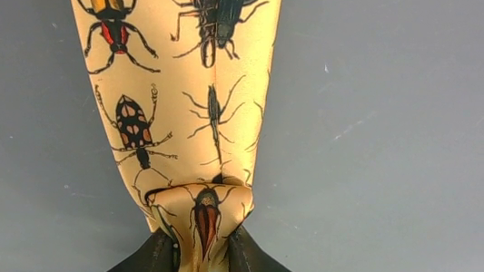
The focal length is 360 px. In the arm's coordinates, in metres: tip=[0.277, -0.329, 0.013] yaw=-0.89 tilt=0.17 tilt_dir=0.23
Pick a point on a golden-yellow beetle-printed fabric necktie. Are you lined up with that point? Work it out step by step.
Golden-yellow beetle-printed fabric necktie: at (177, 37)
Going straight down, the gripper lands at: (201, 228)
Gap right in the image: about -0.006 m
Gap up in the image: about 0.083 m
Image right, in the arm's axes = (cos(yaw), sin(yaw)) = (cos(-0.89), sin(-0.89)) = (0.629, -0.777)
Image up, in the arm's axes = (-sin(yaw), cos(yaw)) = (0.777, 0.629)
Move = gap right * image right + gap up * image up = -0.006 * (0.629, -0.777) + 0.083 * (0.777, 0.629) = (0.061, 0.057) m
New position = tip + move = (0.277, -0.329) + (0.061, 0.057) = (0.338, -0.272) m
Length of the move = sqrt(0.061^2 + 0.057^2) = 0.083 m
Lined up (within 0.02 m)? 0.083 >= 0.02, so no
